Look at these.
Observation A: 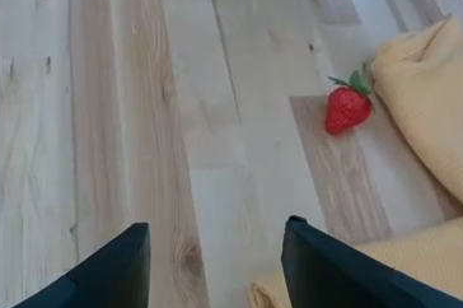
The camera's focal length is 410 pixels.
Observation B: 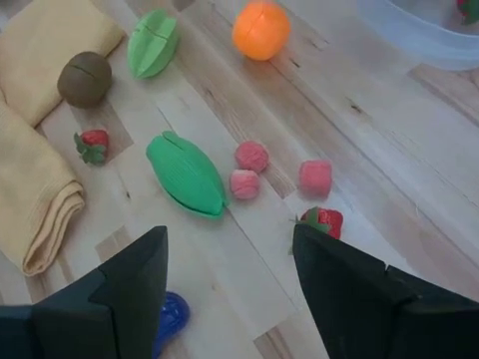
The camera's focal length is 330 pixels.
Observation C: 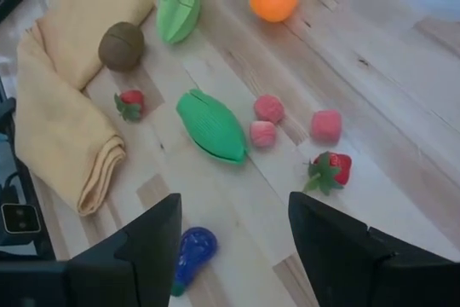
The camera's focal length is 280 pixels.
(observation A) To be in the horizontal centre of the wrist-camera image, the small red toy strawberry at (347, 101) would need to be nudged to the left.
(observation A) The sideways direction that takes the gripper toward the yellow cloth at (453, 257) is right.
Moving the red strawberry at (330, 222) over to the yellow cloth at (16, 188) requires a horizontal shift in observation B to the left.
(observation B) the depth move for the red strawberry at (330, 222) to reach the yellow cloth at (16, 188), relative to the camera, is farther
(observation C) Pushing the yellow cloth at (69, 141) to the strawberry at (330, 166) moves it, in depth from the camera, closer
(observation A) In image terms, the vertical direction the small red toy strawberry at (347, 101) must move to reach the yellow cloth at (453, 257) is down.
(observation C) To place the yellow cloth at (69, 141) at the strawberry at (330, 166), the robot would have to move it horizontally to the right in the image.
